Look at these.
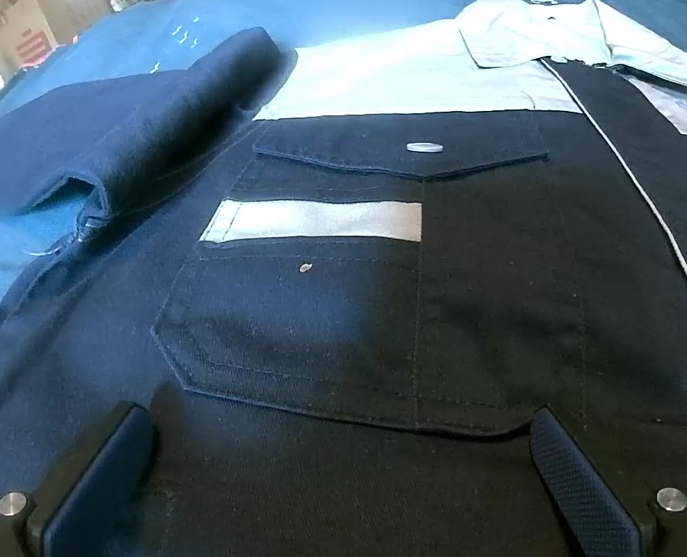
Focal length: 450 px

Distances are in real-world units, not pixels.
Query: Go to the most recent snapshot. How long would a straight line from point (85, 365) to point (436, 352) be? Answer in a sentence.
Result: That's roughly 11.2 centimeters.
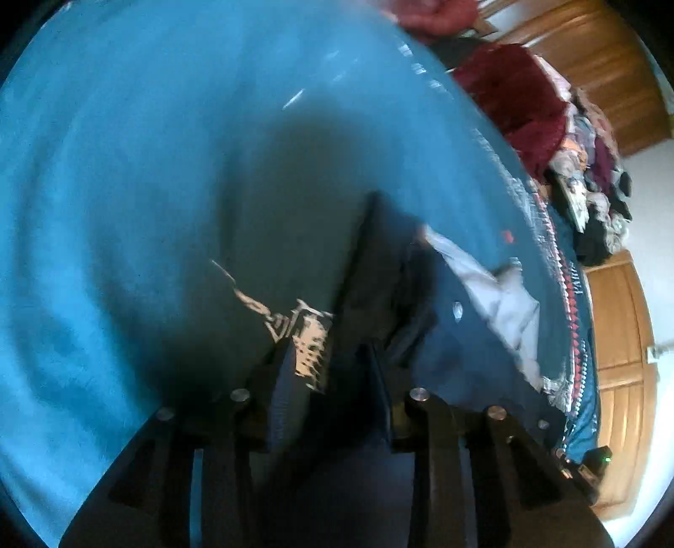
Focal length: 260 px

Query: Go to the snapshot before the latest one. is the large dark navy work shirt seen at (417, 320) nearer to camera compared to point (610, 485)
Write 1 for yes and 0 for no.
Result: 0
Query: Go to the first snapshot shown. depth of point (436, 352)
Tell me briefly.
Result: 11.8 centimeters or so.
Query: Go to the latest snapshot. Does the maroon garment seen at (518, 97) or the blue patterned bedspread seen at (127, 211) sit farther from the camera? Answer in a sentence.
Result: The maroon garment is farther.
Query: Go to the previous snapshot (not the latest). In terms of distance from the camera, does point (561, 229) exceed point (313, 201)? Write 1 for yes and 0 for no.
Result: 0
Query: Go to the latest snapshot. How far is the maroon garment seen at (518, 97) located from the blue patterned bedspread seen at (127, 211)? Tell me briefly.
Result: Just about 143.1 centimeters.
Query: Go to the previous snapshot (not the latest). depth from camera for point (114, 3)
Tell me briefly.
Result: Maybe 143.1 centimeters.
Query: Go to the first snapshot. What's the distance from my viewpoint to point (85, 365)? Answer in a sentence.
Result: It's about 12.9 centimeters away.
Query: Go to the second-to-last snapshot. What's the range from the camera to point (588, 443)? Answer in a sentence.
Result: That's 7.9 centimeters.
